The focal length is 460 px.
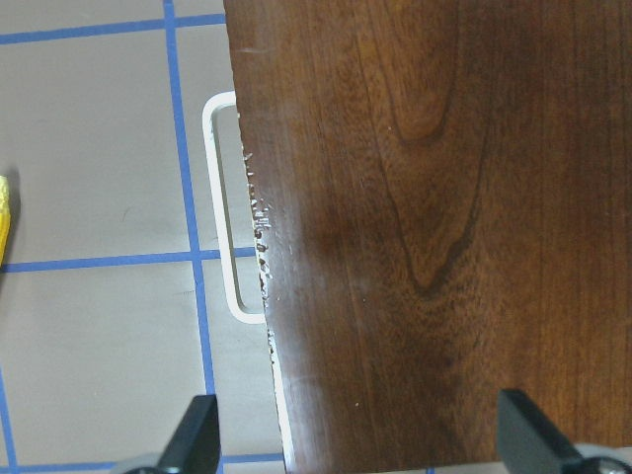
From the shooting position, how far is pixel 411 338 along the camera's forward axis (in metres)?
0.28

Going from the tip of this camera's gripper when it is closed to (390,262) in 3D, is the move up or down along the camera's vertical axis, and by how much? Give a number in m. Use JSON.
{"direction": "up", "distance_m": 0.044}

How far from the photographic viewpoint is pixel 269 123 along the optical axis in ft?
0.85

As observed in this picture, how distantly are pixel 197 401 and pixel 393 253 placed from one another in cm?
15.8

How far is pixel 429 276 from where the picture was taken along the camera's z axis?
0.889 ft

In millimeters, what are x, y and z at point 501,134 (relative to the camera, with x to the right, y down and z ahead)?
(102, -58, 257)

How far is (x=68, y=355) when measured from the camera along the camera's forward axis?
513mm

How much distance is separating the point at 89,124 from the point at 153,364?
269 mm

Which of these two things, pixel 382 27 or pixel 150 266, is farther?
pixel 150 266

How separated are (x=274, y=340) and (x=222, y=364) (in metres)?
0.26

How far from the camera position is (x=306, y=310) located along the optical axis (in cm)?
27.4

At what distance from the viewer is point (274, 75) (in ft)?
0.83

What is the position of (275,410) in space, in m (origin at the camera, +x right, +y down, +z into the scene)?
(-0.049, 0.192, 0.514)

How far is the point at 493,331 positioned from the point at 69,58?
1.571 ft

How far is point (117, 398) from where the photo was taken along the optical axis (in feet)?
1.70

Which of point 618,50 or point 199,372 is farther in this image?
point 199,372

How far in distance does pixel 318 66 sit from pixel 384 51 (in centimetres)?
3.7

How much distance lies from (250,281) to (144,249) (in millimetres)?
120

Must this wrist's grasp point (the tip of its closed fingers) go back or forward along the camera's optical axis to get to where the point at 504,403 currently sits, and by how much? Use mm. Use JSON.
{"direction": "back", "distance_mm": 20}

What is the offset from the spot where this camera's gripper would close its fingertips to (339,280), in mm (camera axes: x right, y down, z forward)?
(0, -32, 111)

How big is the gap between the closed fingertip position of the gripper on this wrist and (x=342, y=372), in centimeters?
12.3

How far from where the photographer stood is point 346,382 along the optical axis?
0.924 ft

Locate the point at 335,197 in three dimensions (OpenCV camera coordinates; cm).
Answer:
(1.0, -2.4, 26.4)

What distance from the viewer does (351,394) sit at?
28.3 centimetres

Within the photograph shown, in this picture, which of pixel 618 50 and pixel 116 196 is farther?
pixel 116 196
